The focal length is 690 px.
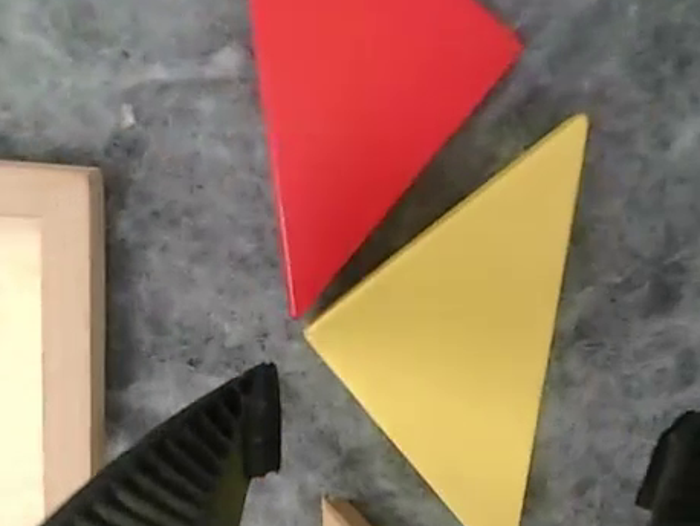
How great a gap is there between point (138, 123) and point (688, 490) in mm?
113

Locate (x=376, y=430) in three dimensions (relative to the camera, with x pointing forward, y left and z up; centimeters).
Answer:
(15.1, -0.6, -3.6)

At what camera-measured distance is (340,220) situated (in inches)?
5.33

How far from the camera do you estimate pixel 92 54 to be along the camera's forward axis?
0.13m

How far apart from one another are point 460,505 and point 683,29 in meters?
0.10

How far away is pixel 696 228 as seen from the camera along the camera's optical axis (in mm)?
142

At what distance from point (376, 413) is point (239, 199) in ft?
0.17

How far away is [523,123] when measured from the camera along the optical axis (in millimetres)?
138

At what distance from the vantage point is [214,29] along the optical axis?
0.438ft

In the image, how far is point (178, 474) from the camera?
97mm

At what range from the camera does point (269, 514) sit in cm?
15.4

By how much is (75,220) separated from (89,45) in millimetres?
35

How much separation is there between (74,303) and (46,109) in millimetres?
39

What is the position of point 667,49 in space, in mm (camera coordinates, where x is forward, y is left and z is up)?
(136, -60, 40)

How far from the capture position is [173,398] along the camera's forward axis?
14.9 centimetres

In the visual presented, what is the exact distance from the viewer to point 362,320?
0.454 feet

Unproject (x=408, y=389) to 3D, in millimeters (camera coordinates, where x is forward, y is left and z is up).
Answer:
(142, -12, -26)

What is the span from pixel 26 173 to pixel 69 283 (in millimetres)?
23
